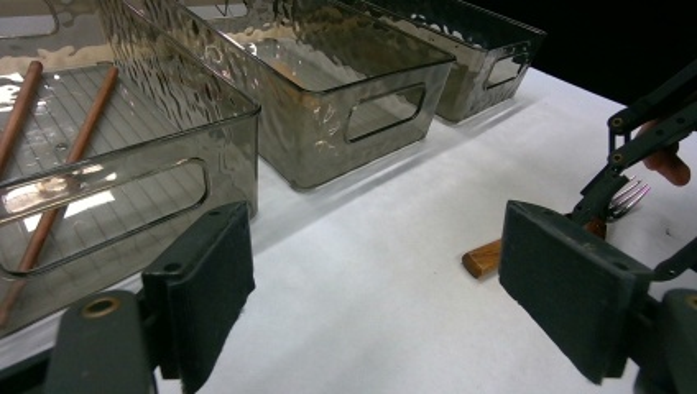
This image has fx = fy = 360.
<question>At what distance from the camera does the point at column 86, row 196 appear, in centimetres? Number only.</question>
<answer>13.7</answer>
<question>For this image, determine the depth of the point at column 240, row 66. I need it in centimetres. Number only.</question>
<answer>24.0</answer>
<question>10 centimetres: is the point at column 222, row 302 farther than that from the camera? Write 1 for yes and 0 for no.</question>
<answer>0</answer>
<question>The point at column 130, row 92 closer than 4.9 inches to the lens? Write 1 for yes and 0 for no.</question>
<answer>0</answer>
